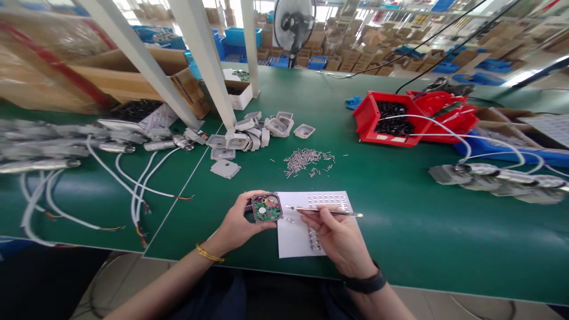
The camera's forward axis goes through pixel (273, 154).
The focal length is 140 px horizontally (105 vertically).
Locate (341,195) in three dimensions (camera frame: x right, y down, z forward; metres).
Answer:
(0.177, 0.142, 0.358)

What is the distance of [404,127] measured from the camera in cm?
46.1

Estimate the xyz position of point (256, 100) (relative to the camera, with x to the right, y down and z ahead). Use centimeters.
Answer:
(-8.3, -34.0, 66.0)

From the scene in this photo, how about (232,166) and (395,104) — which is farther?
(395,104)

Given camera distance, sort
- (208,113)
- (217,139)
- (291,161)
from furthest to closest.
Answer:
(208,113), (217,139), (291,161)

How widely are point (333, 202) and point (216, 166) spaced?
1.078 ft

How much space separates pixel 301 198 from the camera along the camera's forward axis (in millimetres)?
350

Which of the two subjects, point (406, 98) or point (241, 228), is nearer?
point (241, 228)

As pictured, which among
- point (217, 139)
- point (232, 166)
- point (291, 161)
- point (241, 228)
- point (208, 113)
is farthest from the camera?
point (208, 113)

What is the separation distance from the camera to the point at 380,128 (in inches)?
18.07

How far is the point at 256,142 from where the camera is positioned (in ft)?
1.314

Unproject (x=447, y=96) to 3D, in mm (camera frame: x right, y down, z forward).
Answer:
(586, -258, 462)

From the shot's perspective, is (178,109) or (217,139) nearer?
(178,109)

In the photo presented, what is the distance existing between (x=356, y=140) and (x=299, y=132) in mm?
213

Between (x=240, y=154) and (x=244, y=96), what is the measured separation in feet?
1.033

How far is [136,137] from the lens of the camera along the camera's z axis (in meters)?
0.421

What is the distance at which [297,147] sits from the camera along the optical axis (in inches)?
18.08

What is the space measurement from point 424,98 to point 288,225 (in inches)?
27.25

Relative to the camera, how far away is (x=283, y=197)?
35.3cm

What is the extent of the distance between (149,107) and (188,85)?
0.159 m

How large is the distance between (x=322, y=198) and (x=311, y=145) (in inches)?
8.73

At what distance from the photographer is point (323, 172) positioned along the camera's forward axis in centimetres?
40.3

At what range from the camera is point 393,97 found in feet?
1.703
